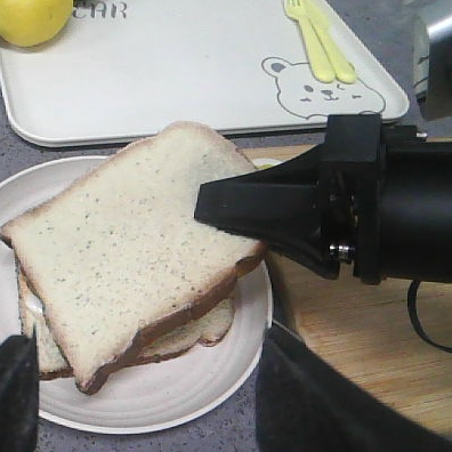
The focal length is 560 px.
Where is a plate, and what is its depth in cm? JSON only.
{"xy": [156, 396], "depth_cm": 31.8}
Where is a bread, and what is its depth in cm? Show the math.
Location: (120, 265)
Edge pixels: (96, 168), (193, 319)
Size in the image = √((193 - 96)² + (319 - 168)²) = 179 px
Physical size ≈ 10.4 cm
Depth = focal length × physical size / size in the image = 560 × 10.4 / 179 = 32.5 cm
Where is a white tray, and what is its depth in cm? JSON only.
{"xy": [143, 59], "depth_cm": 52.2}
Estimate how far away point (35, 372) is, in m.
0.114
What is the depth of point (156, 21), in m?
0.567
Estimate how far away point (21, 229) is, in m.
0.319
